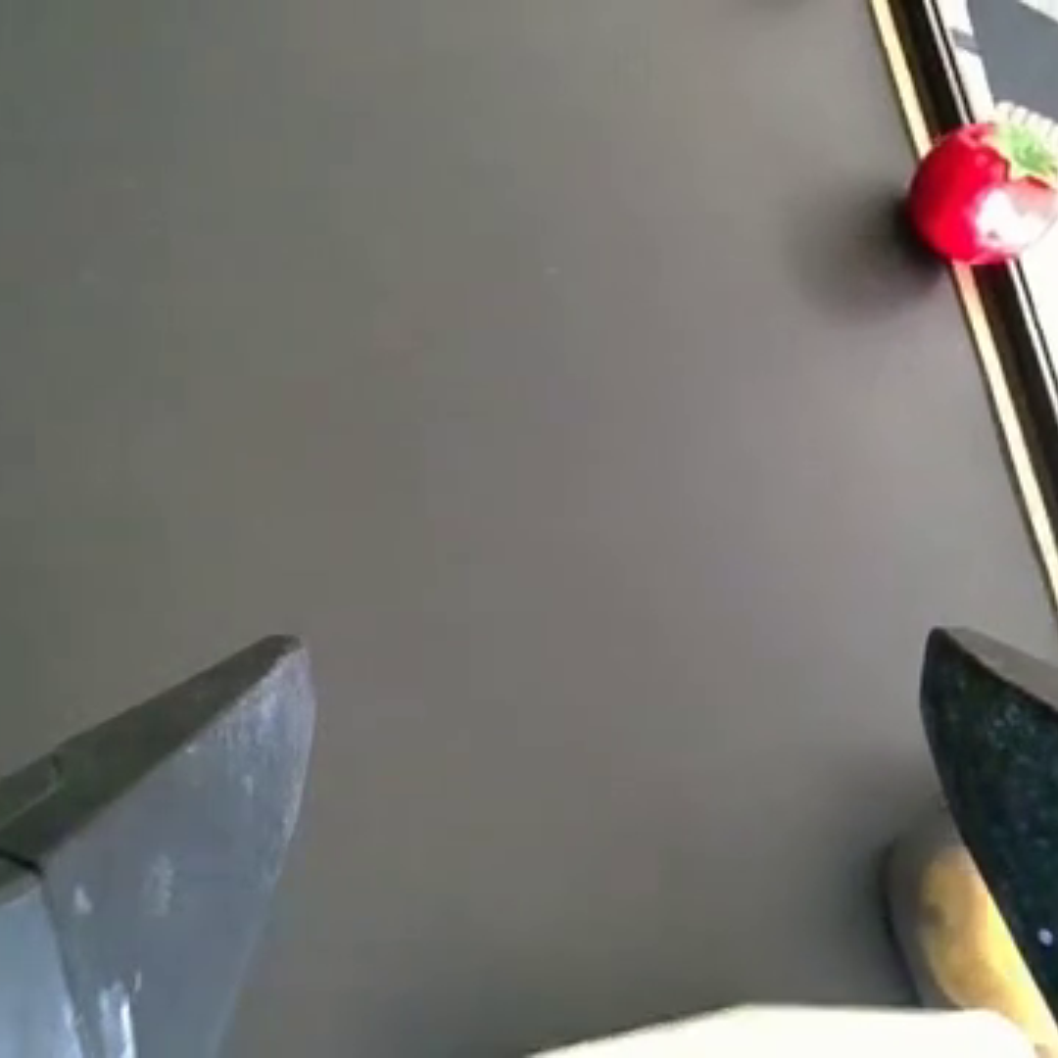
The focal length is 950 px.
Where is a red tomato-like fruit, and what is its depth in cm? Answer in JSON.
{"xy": [983, 189], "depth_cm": 45.7}
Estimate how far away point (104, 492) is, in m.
0.253
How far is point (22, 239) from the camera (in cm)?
26.0
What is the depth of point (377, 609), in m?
0.285
